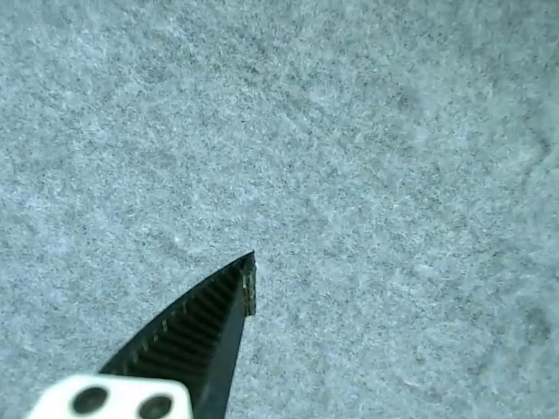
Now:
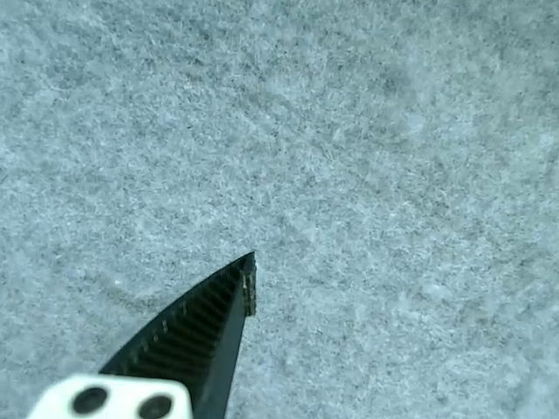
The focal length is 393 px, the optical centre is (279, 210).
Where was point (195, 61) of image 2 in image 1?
[252, 70]
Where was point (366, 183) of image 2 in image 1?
[377, 178]
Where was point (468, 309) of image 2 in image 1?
[448, 288]
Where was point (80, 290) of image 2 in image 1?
[144, 244]
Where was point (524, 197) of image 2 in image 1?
[502, 200]
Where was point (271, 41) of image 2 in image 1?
[313, 59]
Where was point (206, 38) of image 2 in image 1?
[262, 53]
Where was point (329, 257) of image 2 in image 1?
[342, 236]
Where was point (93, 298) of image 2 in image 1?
[153, 251]
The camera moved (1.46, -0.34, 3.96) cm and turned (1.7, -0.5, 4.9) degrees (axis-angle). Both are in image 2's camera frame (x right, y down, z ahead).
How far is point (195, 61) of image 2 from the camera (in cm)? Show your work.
In image 1: (252, 70)
Lens distortion: small
Corrected for the turn = (252, 70) rotated by (-1.7, 0.5, -4.9) degrees = (244, 86)
Shift in x = 244 - 195 = 49 px
Pixels from centre = 244 - 279 = -35 px
Depth = (focal length * move right - pixels from centre * move ahead) / shift = (393 * 1.46 - (-35) * 3.96) / 49 = (573.78 - (-138.6)) / 49 = 712.38 / 49 = 14.5 cm
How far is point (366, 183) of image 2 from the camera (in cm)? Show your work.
In image 1: (377, 178)
Lens distortion: small
Corrected for the turn = (377, 178) rotated by (-1.7, 0.5, -4.9) degrees = (378, 181)
Shift in x = 378 - 366 = 12 px
Pixels from centre = 378 - 279 = 99 px
Depth = (focal length * move right - pixels from centre * move ahead) / shift = (393 * 1.46 - 99 * 3.96) / 12 = (573.78 - 392.04) / 12 = 181.74 / 12 = 15.1 cm
